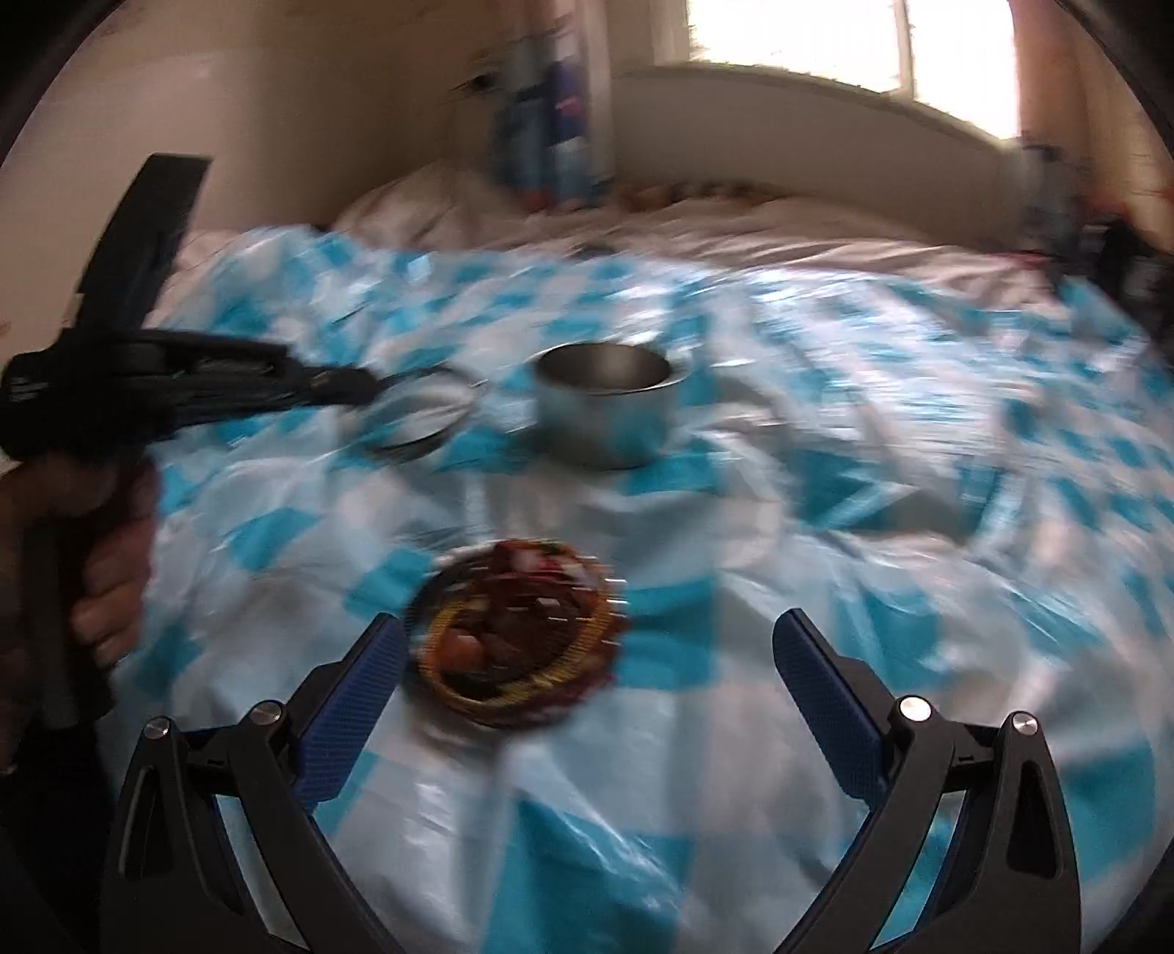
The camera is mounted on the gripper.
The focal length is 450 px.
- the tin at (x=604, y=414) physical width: 8.4 centimeters
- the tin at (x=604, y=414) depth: 24.6 centimeters
